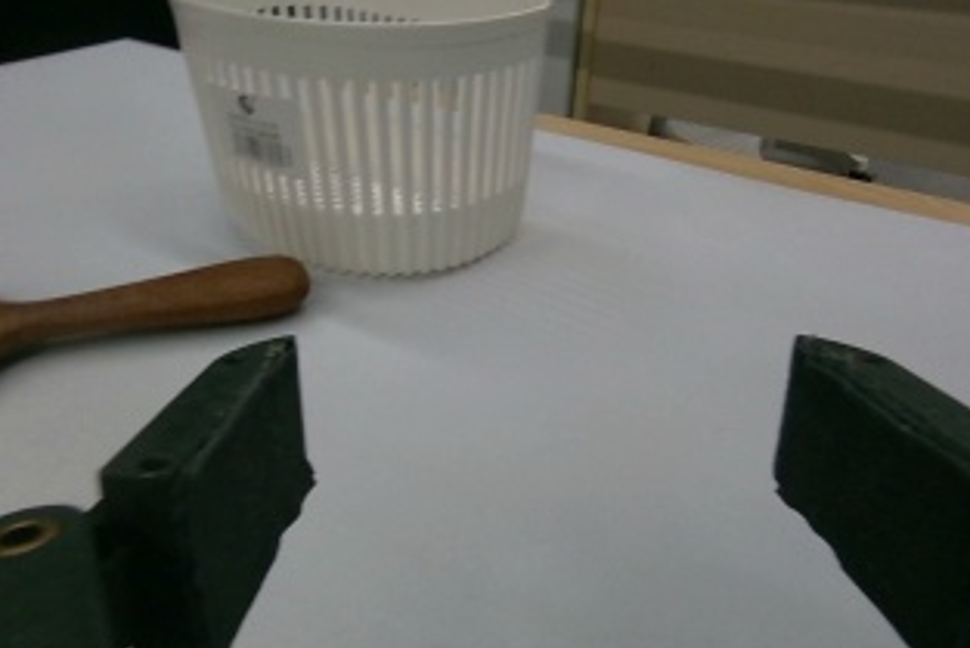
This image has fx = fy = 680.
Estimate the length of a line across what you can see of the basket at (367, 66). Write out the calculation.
Actual size ≈ 13.3 cm
Edge pixels: (202, 119), (531, 119)
Size in the image = 531 − 202 = 329 px
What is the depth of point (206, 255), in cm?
29.5
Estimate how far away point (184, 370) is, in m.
0.230
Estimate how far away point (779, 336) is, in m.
0.260
